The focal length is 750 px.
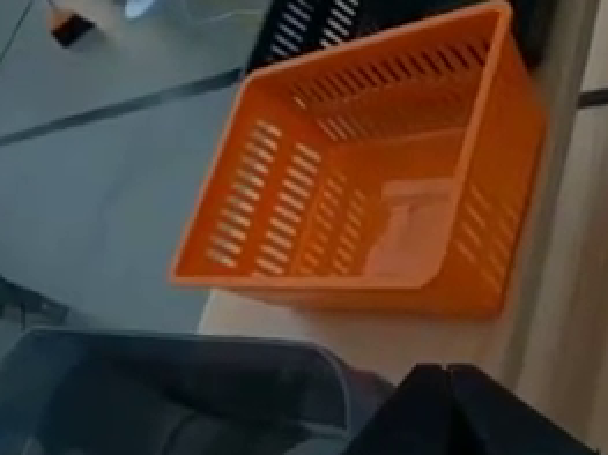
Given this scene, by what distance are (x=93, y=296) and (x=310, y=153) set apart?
2555 mm

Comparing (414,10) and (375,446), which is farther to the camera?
(414,10)

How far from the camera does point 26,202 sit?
144.42 inches

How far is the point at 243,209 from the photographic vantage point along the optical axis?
1.178 feet

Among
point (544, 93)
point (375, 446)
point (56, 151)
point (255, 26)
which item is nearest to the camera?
point (375, 446)

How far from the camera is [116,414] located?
0.32 meters

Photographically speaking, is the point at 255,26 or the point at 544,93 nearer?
the point at 544,93

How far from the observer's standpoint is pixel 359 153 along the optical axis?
1.224 ft

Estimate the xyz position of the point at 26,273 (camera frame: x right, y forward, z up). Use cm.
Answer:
(-115.7, 327.9, -20.1)

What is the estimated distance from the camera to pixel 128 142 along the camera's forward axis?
3.23m

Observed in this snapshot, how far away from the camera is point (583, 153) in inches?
18.33

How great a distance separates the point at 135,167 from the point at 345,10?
108.46 inches

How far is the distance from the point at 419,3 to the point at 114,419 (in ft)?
0.81

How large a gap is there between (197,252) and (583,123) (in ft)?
0.91

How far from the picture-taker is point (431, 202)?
0.35m

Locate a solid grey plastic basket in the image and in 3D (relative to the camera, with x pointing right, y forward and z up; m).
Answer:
(151, 428), at (-0.066, 0.331, -0.088)

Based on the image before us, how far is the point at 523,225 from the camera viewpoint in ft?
0.91

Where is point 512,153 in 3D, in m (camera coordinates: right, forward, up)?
(0.077, 0.272, 0.027)
